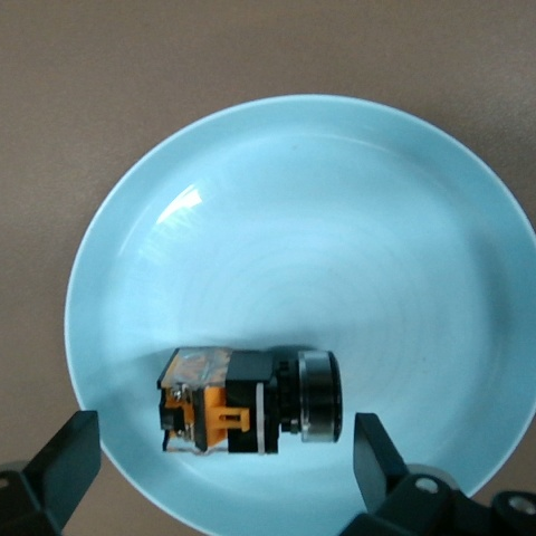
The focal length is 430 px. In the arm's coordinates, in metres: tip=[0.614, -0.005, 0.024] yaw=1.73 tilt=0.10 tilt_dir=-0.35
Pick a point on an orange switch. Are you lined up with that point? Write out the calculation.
Orange switch: pixel (250, 402)
Spot straight below the gripper: (226, 436)
Gap right in the picture: about 0.010 m
Gap up in the picture: about 0.019 m
Picture right, in the arm's axes = (cos(yaw), sin(yaw)) = (cos(1.73), sin(1.73)) = (-0.159, 0.987)
Picture up, in the arm's axes = (-sin(yaw), cos(yaw)) = (-0.987, -0.159)
Move = gap right * picture right + gap up * picture up = 0.010 * (-0.159, 0.987) + 0.019 * (-0.987, -0.159) = (-0.020, 0.007) m
Target = tip + move = (0.614, -0.005) + (-0.020, 0.007) = (0.594, 0.002) m
Length of the move = sqrt((-0.020)^2 + 0.007^2) = 0.021 m
Lined up (within 0.02 m)? 0.021 >= 0.02, so no
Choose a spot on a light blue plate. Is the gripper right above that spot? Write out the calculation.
Light blue plate: pixel (341, 225)
Spot straight below the gripper: (226, 436)
Gap right in the picture: about 0.044 m
Gap up in the picture: about 0.078 m
Picture right, in the arm's axes = (cos(yaw), sin(yaw)) = (cos(1.73), sin(1.73)) = (-0.159, 0.987)
Picture up, in the arm's axes = (-sin(yaw), cos(yaw)) = (-0.987, -0.159)
Move = gap right * picture right + gap up * picture up = 0.044 * (-0.159, 0.987) + 0.078 * (-0.987, -0.159) = (-0.084, 0.031) m
Target = tip + move = (0.614, -0.005) + (-0.084, 0.031) = (0.530, 0.026) m
Length of the move = sqrt((-0.084)^2 + 0.031^2) = 0.090 m
Lined up (within 0.02 m)? 0.090 >= 0.02, so no
